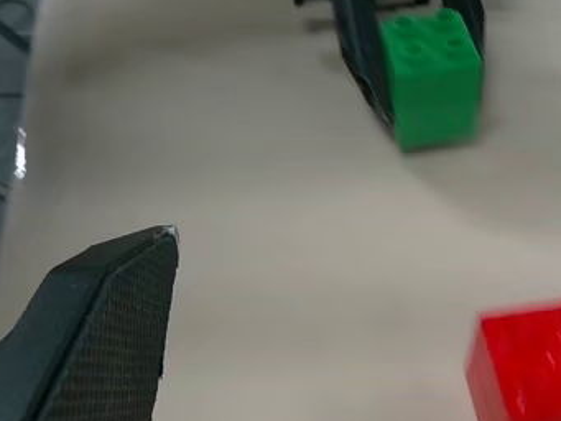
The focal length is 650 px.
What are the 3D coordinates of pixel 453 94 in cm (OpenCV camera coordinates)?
(6.3, -4.2, 23.1)

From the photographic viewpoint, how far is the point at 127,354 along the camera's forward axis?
8.0cm

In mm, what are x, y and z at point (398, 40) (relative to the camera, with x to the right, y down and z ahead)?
(44, -63, 235)

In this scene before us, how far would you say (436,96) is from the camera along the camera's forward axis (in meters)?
0.231

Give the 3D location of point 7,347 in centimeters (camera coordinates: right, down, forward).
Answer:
(-2.7, 1.3, 6.7)

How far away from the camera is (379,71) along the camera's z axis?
0.252m

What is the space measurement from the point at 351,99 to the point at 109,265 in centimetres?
21.3

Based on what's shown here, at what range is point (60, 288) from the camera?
74 mm

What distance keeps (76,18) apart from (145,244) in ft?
0.941

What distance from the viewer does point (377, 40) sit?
0.848ft

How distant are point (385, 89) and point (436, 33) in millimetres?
29

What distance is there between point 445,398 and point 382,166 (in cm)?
9.5

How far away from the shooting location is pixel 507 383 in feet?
0.525

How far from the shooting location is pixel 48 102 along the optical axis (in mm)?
303

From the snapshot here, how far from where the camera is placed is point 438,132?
24.5 centimetres

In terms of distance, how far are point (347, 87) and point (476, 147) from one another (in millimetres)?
63

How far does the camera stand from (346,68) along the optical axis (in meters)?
0.290
